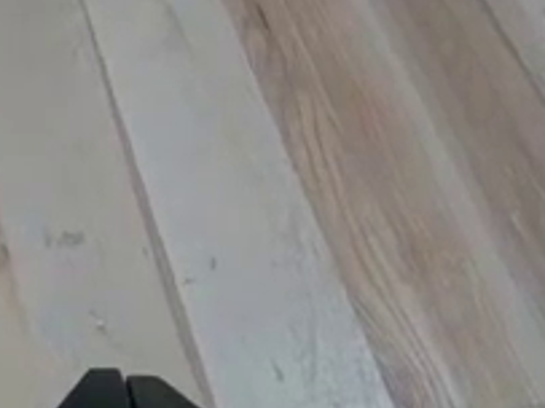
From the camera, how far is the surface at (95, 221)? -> 25.1 cm
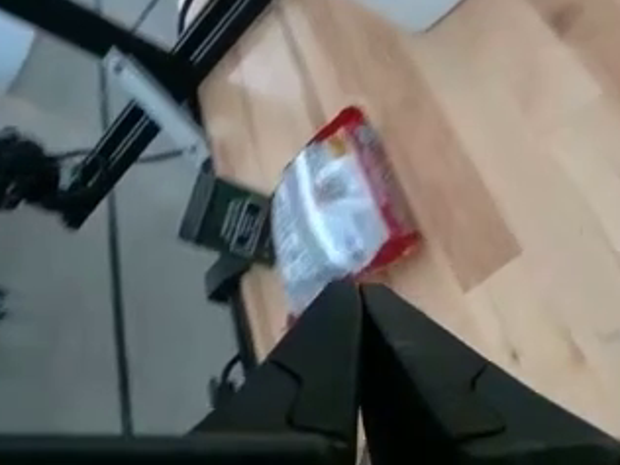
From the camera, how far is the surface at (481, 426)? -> 6.1 cm
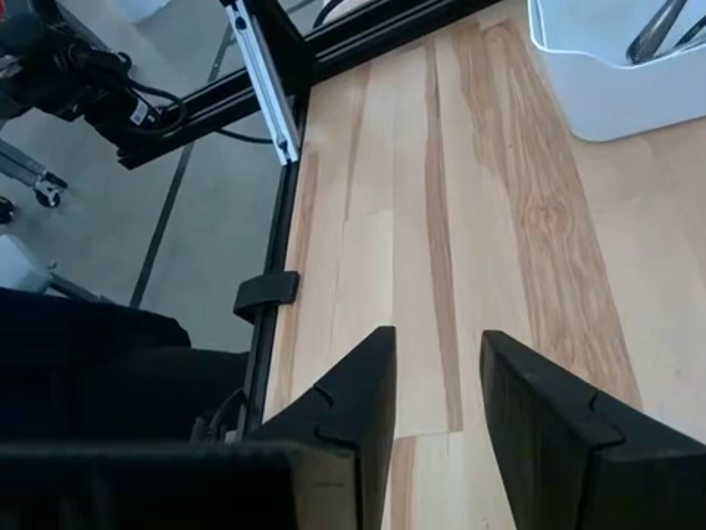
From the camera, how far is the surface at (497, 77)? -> 37.7 cm
